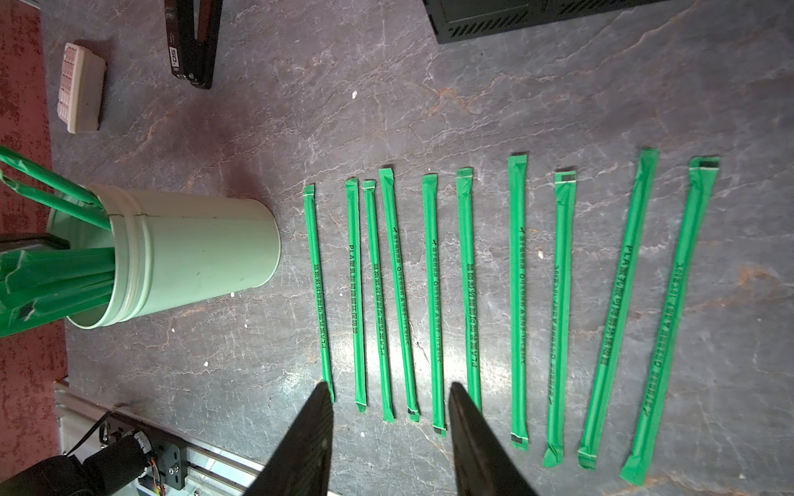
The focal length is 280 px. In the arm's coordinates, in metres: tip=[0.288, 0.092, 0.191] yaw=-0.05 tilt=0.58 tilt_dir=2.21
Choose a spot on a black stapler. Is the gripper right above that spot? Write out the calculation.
Black stapler: at (191, 44)
Going straight down, the gripper lands at: (466, 297)
Error right in the picture ≈ -0.326 m
Error up in the picture ≈ 0.267 m
Picture right, in the arm's axes = (cos(yaw), sin(yaw)) = (cos(-0.05), sin(-0.05)) = (0.999, -0.050)
Picture up, in the arm's axes = (-sin(yaw), cos(yaw)) = (0.050, 0.999)
Move = error right · picture right + error up · picture up = -0.326 · (0.999, -0.050) + 0.267 · (0.050, 0.999) = (-0.312, 0.283) m
New position = tip + move = (0.288, 0.092) + (-0.312, 0.283) = (-0.024, 0.375) m
Length of the move = √((-0.312)² + 0.283²) = 0.421 m
Lined up (within 0.02 m)? 0.421 ≥ 0.02, so no
